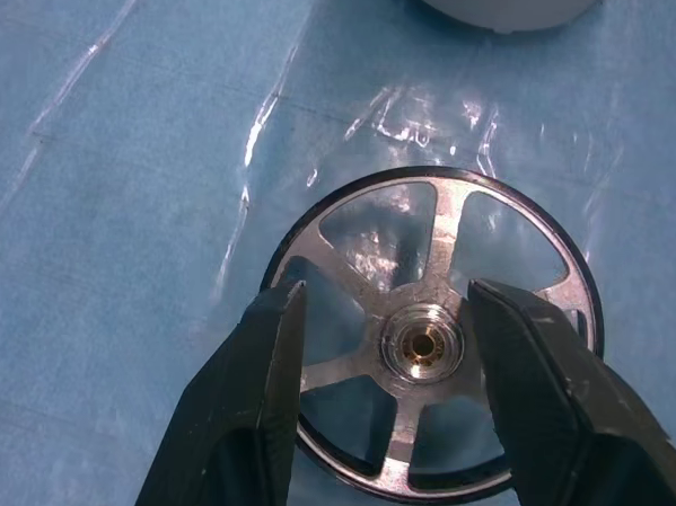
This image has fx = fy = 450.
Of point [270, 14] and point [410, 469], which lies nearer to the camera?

Point [410, 469]

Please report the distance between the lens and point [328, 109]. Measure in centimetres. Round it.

15 cm

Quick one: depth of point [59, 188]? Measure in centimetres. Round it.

14 cm

